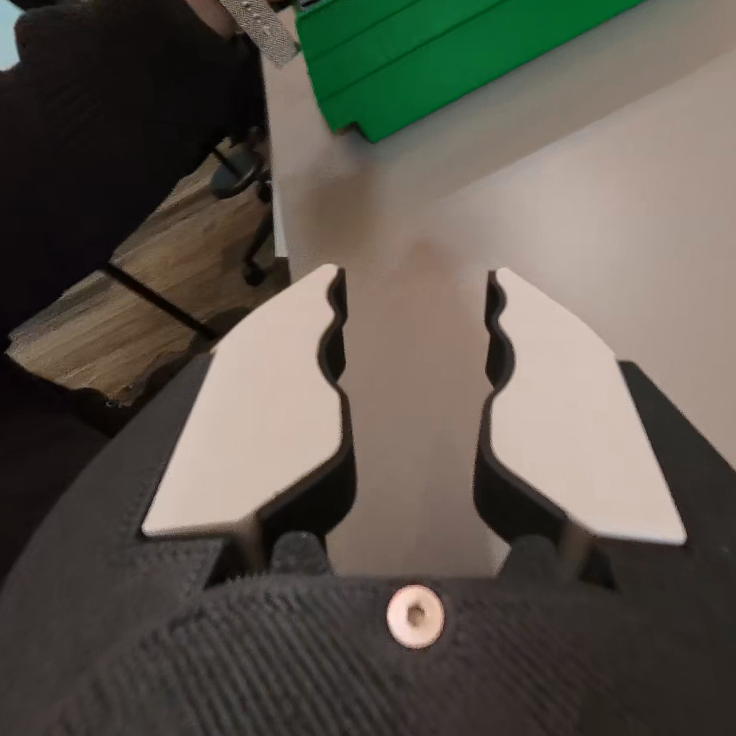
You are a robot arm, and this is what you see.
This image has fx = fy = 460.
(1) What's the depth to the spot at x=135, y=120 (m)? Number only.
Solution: 0.291
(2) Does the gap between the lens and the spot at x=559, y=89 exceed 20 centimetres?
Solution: Yes
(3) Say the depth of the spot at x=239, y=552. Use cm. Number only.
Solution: 7.0
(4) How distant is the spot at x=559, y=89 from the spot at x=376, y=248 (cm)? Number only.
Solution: 16.2
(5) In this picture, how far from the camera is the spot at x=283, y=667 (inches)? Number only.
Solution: 2.1
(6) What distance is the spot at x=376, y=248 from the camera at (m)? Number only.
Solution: 0.278
